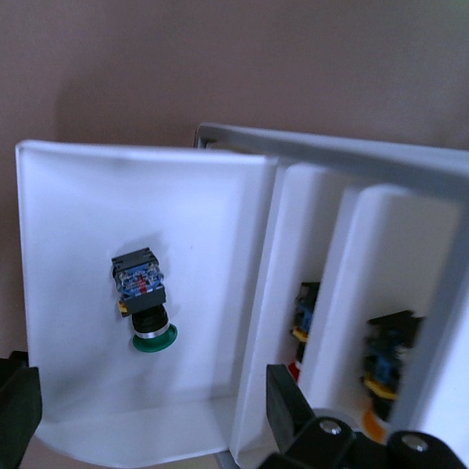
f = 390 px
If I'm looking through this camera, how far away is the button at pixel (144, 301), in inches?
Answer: About 12.1 in
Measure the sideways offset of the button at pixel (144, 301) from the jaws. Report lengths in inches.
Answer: 0.6 in to the left
